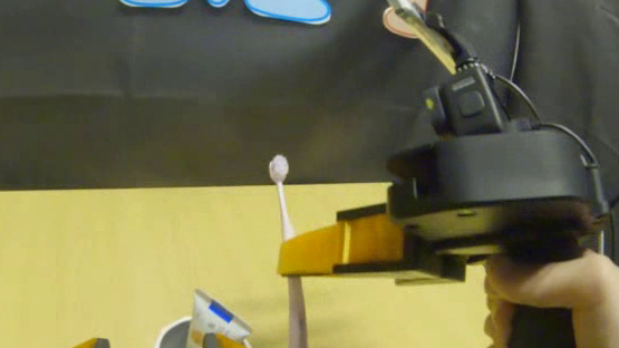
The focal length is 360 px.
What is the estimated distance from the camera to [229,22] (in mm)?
573

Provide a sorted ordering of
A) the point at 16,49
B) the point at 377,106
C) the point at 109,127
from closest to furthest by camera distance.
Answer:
1. the point at 16,49
2. the point at 109,127
3. the point at 377,106

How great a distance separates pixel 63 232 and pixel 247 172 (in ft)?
1.301

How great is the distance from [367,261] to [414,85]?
77.8 centimetres

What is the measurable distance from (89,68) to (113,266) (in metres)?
0.378

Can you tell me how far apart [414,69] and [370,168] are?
0.304 meters

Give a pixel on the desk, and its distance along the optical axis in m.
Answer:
(7, 276), 0.334 m

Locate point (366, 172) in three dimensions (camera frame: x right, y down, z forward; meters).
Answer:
(0.149, -0.006, 0.919)

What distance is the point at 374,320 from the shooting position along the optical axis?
0.482 metres

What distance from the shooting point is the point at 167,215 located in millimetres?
588

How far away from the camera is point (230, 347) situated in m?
0.133

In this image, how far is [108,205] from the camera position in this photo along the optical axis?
558 mm

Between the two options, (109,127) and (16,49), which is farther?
(109,127)

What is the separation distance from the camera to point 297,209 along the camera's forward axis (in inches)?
28.43

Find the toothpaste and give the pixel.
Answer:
[214,322]

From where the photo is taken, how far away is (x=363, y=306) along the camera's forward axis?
50.4cm

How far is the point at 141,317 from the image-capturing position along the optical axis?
1.226 ft

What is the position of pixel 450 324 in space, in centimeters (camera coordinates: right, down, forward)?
(25.9, 25.8, 51.5)

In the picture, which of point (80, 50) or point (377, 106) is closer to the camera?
point (80, 50)
